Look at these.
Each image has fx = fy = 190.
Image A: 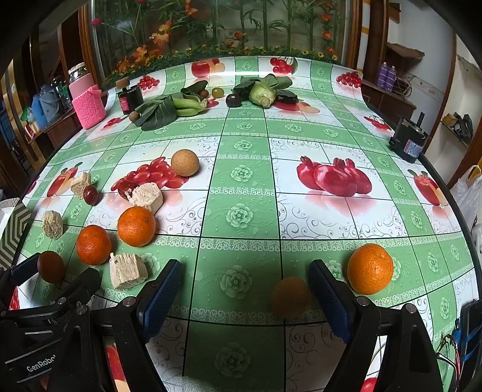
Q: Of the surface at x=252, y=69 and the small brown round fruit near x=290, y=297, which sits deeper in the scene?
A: the surface at x=252, y=69
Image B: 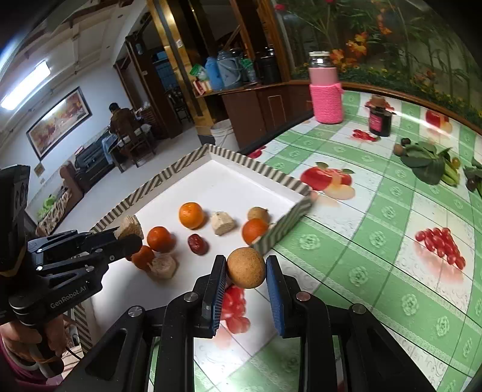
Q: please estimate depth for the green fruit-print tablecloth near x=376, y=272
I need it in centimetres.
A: 14.6cm
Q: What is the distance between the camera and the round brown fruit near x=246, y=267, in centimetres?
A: 11.2cm
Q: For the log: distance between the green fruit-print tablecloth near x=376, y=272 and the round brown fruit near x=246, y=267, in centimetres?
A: 14.1cm
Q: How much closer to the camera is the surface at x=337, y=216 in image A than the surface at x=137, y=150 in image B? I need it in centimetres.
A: 267.3cm
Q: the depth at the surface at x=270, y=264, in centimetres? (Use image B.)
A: 10.9cm
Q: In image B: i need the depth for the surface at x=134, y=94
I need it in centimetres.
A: 327.8cm
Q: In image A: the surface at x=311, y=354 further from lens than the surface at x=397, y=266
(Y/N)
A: N
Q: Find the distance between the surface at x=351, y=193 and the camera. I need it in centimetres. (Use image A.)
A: 16.1cm
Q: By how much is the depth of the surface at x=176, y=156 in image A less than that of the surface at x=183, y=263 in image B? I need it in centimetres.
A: 5.0cm
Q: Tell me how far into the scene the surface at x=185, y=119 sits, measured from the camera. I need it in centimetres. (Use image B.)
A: 374.6cm
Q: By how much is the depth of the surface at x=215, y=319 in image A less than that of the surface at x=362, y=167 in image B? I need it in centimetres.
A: 15.3cm
